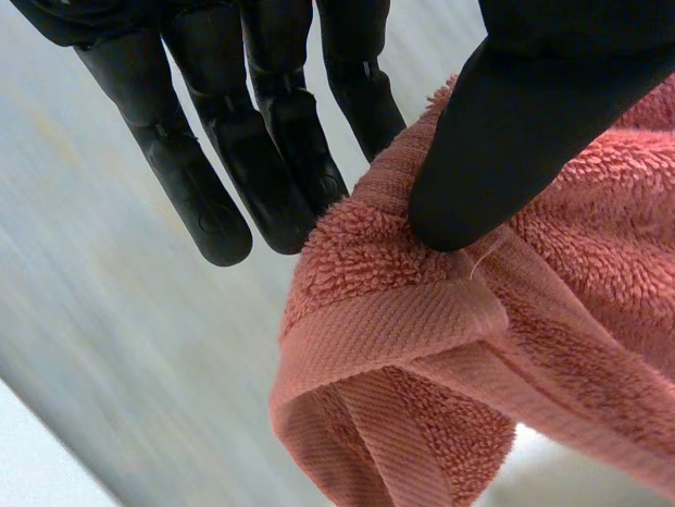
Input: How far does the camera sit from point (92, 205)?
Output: approximately 517 mm
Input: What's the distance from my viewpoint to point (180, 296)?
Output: approximately 528 mm
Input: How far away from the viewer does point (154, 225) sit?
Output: approximately 527 mm
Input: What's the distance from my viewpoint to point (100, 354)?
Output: approximately 510 mm
